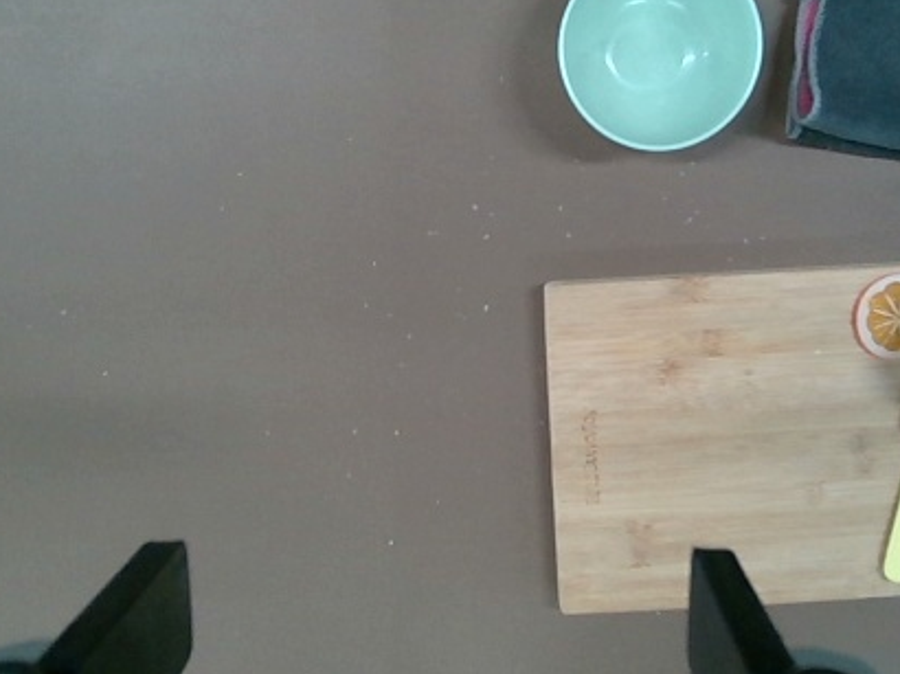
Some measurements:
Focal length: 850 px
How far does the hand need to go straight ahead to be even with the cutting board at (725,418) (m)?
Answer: It's 0.399m.
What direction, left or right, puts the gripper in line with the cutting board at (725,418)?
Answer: Confirmed: right.
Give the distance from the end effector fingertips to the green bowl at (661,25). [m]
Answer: I'd put it at 0.437m.
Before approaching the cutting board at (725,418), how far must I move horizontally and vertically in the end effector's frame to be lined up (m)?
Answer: The gripper should go 0.164m to the right and 0.095m down.
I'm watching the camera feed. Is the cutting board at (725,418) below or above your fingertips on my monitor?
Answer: In the image, the cutting board at (725,418) is above the fingertips.
